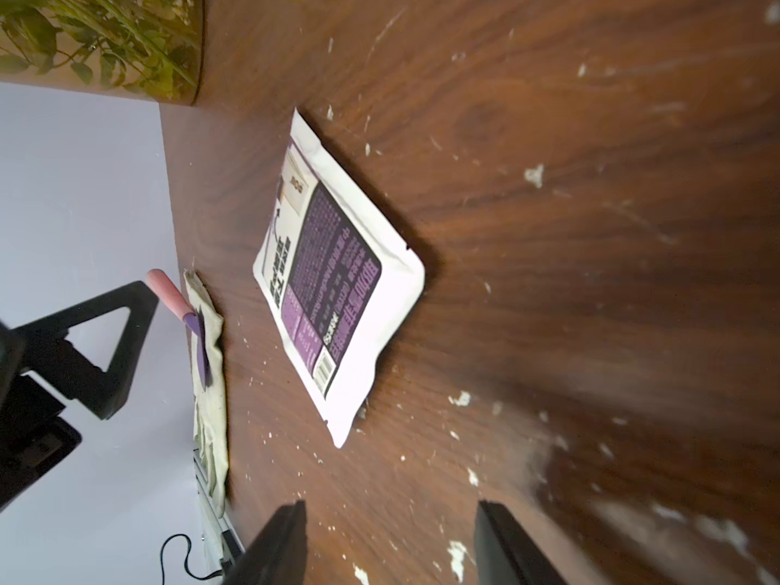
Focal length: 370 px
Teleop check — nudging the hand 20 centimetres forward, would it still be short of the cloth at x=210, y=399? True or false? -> True
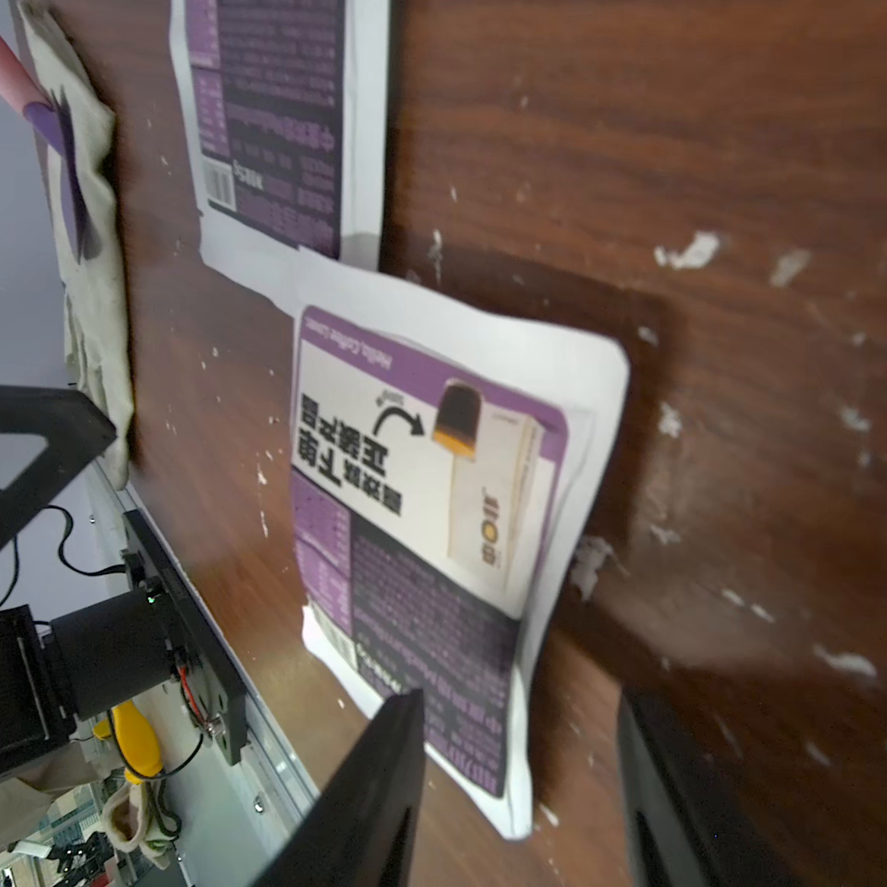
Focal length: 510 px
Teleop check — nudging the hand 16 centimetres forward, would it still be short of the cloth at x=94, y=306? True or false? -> True
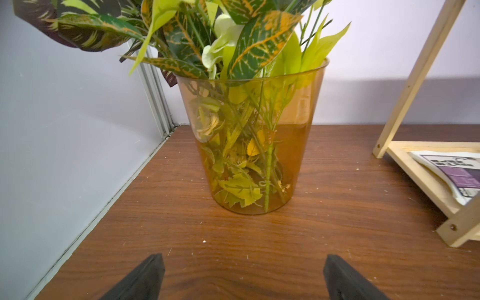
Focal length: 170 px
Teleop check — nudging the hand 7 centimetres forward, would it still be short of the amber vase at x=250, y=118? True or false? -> True
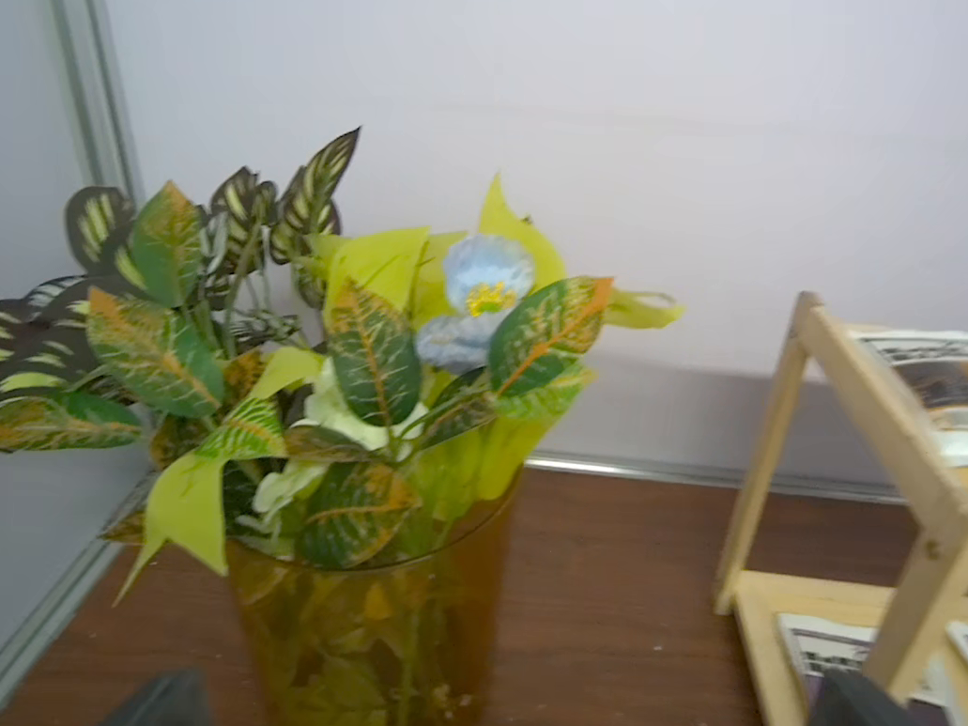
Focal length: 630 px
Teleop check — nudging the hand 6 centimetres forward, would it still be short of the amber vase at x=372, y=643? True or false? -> True
